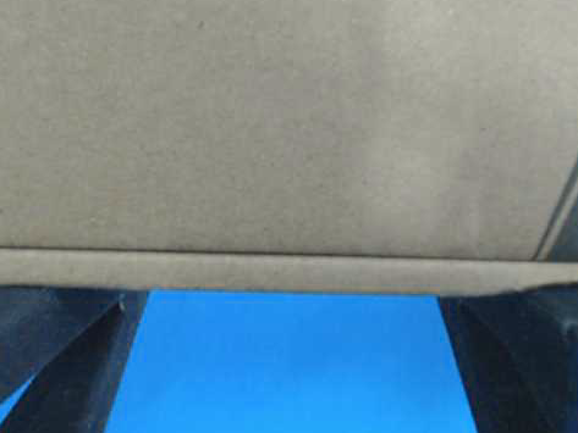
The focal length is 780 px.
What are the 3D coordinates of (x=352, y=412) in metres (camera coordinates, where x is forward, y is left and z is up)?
(0.231, -0.019, -0.058)

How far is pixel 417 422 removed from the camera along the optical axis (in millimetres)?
230

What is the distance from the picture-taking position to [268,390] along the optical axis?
0.765ft

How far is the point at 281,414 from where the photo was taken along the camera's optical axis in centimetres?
23.3

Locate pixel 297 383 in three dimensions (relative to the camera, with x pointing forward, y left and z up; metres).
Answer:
(0.232, -0.003, -0.049)

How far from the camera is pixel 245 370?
0.23 meters

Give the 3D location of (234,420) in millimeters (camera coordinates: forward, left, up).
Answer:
(234, 16, -61)

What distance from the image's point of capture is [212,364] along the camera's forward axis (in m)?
0.23

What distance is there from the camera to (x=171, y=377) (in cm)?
23.6

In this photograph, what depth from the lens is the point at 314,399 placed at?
0.23 m

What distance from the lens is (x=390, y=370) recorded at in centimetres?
23.0

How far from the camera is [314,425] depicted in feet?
0.76
